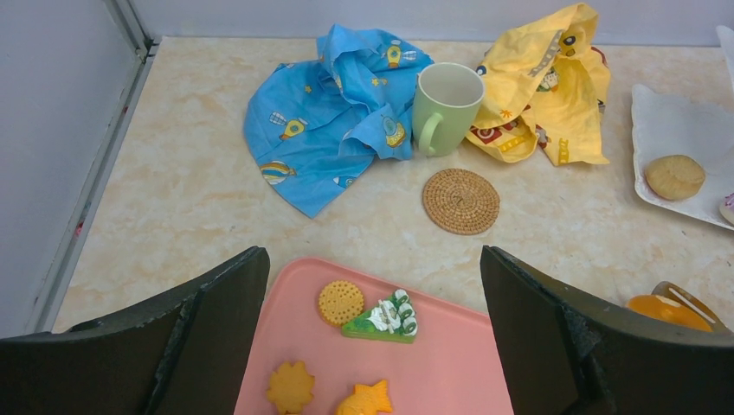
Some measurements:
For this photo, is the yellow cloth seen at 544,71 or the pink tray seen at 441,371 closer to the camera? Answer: the pink tray
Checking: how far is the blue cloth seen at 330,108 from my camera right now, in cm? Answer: 53 centimeters
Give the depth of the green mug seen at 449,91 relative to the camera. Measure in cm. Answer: 48 centimeters
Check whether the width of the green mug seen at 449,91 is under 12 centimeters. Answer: yes
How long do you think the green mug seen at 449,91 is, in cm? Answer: 12 centimeters
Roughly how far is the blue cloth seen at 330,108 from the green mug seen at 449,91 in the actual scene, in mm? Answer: 166 millimeters
